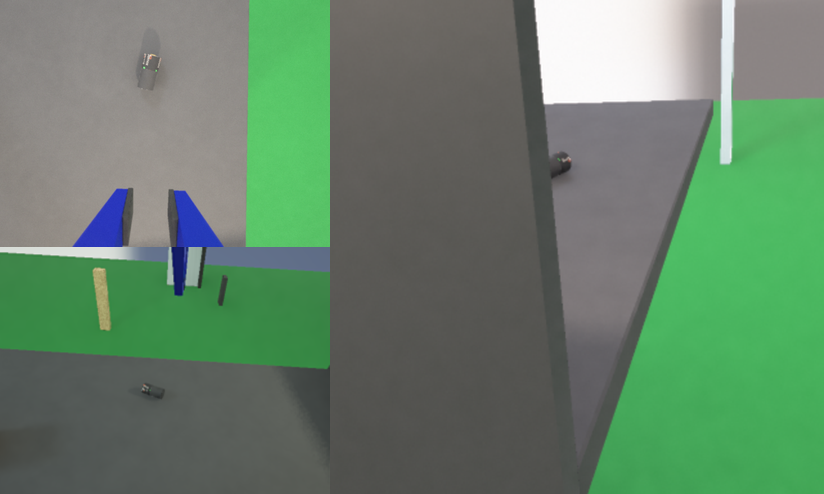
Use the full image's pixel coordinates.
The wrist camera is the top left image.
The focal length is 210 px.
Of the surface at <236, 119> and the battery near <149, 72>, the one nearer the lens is the battery near <149, 72>.
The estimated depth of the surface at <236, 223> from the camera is 44.4 cm.
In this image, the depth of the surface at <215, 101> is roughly 36.1 cm.
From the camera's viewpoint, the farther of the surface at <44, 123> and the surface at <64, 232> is the surface at <64, 232>.
